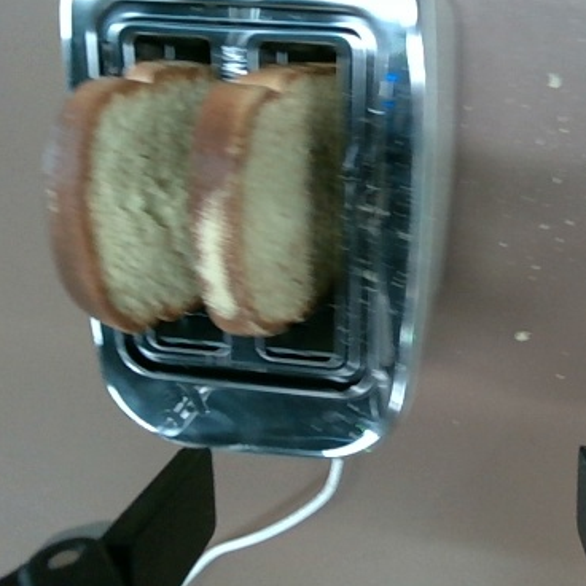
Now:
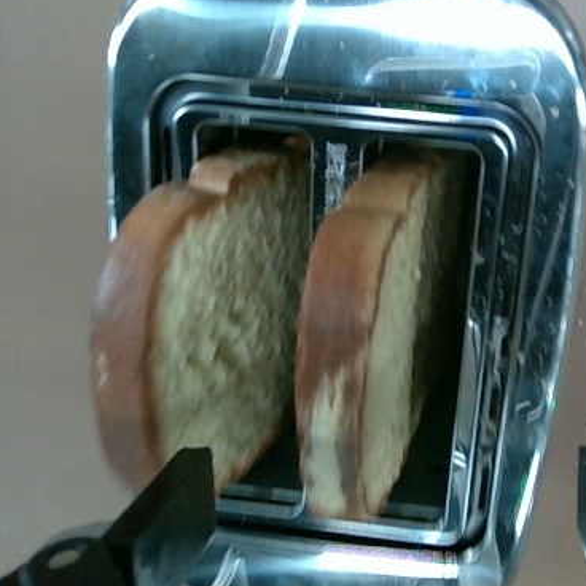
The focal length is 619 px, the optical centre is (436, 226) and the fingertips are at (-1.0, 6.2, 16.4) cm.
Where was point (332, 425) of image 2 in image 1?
[216, 237]
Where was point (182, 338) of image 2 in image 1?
[113, 185]
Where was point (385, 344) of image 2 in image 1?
[265, 188]
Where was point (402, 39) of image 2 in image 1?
out of view
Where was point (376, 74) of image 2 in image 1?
out of view
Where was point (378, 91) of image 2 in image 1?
[259, 2]
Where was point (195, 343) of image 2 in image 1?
[125, 192]
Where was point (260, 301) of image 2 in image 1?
[187, 178]
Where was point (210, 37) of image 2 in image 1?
out of view
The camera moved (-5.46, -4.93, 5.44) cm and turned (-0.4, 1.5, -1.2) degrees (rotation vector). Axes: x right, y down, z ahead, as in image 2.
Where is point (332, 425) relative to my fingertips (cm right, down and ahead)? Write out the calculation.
Same point in image 1: (216, 237)
Lens distortion: small
Without the rotation = (216, 237) rotated by (0.4, -1.5, 1.2) degrees = (197, 228)
Disparity in y = 228 - 425 = -197 px
Pixels from centre = 228 - 226 = 2 px
Depth = (focal length × move down - pixels from centre × move ahead) / disparity = (619 × (-4.93) - 2 × 5.44) / (-197) = (-3051.67 - 10.88) / (-197) = -3062.55 / (-197) = 15.5 cm
Right of the camera = (x - centre x) × depth / focal length = (332 - 436) × 15.5 / 619 = -2.6 cm
Down from the camera = (y - centre y) × depth / focal length = (425 - 226) × 15.5 / 619 = 5.0 cm
From the fingertips = (right, down, depth) - fingertips = (-2.6, 5.0, 15.5) - (-1.0, 6.2, 16.4) = (-1.6, -1.2, -0.9) cm
Would the fingertips close on that exact spot? maybe
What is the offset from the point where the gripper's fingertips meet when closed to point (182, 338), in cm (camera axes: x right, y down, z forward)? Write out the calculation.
Same point in image 1: (113, 185)
Lens distortion: small
Without the rotation = (113, 185) rotated by (0.4, -1.5, 1.2) degrees = (93, 173)
Disparity in y = 173 - 338 = -165 px
Pixels from centre = 173 - 226 = -53 px
Depth = (focal length × move down - pixels from centre × move ahead) / disparity = (619 × (-4.93) - (-53) × 5.44) / (-165) = (-3051.67 - (-288.32)) / (-165) = -2763.35 / (-165) = 16.7 cm
Right of the camera = (x - centre x) × depth / focal length = (182 - 436) × 16.7 / 619 = -6.9 cm
Down from the camera = (y - centre y) × depth / focal length = (338 - 226) × 16.7 / 619 = 3.0 cm
From the fingertips = (right, down, depth) - fingertips = (-6.9, 3.0, 16.7) - (-1.0, 6.2, 16.4) = (-5.9, -3.2, 0.3) cm
Would the fingertips close on that exact spot? no
